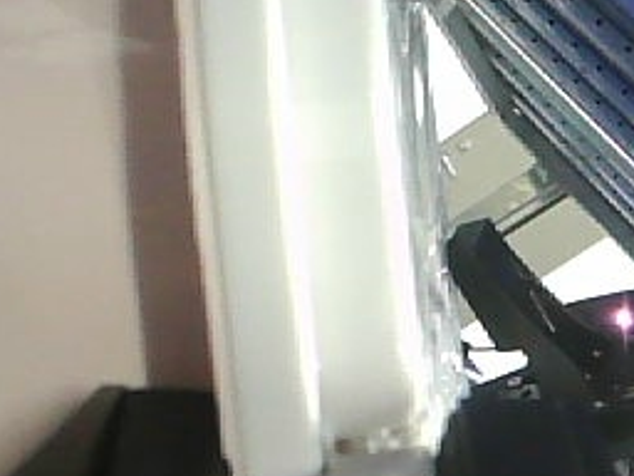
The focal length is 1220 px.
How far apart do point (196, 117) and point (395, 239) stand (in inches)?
0.69

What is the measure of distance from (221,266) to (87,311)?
0.90 inches

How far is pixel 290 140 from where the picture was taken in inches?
3.61

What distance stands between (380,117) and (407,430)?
0.079 feet

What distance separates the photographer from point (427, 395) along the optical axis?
0.313 feet

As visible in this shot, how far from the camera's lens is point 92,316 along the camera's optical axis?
10.9 centimetres

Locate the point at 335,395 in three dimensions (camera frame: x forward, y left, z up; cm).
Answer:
(9.3, -0.1, -1.2)

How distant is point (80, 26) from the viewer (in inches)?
4.31

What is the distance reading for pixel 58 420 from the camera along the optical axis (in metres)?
0.11

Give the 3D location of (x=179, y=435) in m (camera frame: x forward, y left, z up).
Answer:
(0.099, 0.011, -0.016)

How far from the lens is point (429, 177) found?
0.12 metres

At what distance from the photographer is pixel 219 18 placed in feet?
0.30

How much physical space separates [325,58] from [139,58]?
0.074ft

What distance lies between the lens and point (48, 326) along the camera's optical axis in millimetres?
109

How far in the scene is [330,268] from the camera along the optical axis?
9.2 cm

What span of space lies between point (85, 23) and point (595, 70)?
33.06 inches

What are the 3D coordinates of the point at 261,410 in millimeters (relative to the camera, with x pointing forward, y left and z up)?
(92, 4, -13)
